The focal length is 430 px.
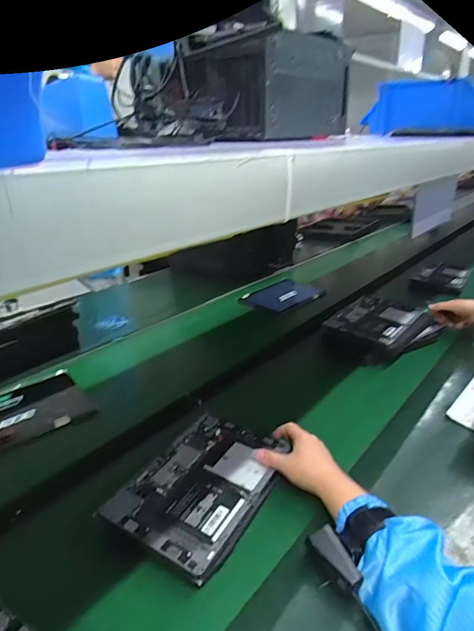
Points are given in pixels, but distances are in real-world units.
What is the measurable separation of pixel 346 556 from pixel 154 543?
0.225 meters

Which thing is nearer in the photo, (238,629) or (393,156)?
(238,629)

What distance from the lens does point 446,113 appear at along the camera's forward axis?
1.032m

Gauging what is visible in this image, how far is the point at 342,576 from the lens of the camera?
466 millimetres

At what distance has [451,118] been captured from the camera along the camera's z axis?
1033 mm

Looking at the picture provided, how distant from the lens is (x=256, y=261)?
1.452m

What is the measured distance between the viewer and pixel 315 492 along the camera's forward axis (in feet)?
1.888

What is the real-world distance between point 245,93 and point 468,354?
0.850 m

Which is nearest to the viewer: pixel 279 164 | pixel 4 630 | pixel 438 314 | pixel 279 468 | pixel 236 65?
pixel 279 164

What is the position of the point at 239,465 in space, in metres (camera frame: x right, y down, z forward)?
(0.004, 0.225, 0.637)

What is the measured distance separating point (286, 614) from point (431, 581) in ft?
0.512

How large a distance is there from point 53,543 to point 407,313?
2.950 ft

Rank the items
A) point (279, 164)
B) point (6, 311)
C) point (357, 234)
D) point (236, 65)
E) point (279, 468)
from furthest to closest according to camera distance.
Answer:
point (357, 234) > point (6, 311) > point (236, 65) > point (279, 468) > point (279, 164)

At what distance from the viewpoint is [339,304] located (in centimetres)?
119.9

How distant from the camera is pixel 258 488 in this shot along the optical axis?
59.6 cm

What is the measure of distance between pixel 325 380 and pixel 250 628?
0.652 m

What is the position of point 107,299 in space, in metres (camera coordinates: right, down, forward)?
(-0.542, -0.065, 1.780)

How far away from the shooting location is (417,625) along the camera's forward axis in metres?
0.394

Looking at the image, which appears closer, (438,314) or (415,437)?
(415,437)

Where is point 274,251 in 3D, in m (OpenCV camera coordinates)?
(0.131, -0.223, 1.489)

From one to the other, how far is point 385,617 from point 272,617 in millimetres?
115

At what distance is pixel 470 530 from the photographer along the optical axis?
1.842ft

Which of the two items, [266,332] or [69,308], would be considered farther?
[266,332]
